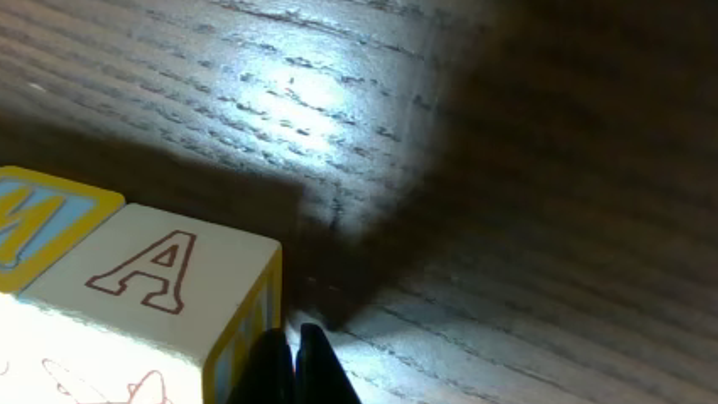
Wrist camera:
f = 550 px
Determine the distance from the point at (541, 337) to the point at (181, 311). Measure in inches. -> About 2.1 inches apart.
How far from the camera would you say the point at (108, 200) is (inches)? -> Depth: 3.7 inches.
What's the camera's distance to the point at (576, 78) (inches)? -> Around 2.7 inches.
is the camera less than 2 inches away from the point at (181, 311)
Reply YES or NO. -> NO
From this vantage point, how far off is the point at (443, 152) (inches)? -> Around 3.0 inches.
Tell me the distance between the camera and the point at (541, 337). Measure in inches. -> The camera is 3.5 inches from the point at (541, 337).
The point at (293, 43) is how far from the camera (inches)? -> Maybe 2.9 inches.
